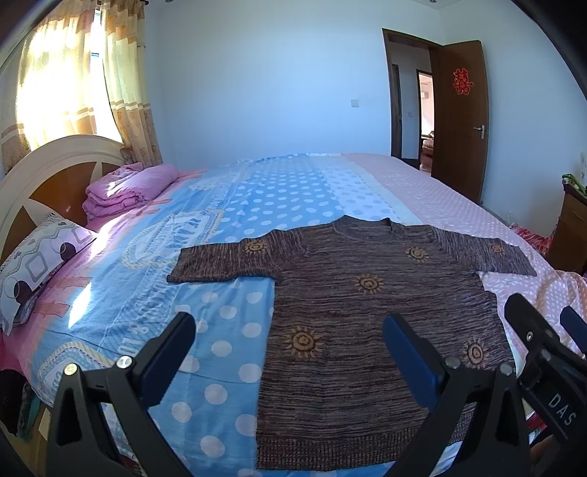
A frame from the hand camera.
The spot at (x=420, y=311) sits 30 cm from the camera.
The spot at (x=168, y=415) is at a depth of 20 cm.
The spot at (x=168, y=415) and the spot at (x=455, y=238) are 64 cm apart.
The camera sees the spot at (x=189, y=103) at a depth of 190 cm.
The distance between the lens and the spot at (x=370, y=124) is 206 cm.
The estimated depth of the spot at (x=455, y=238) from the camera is 43 cm.
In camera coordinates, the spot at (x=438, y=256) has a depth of 40 cm.
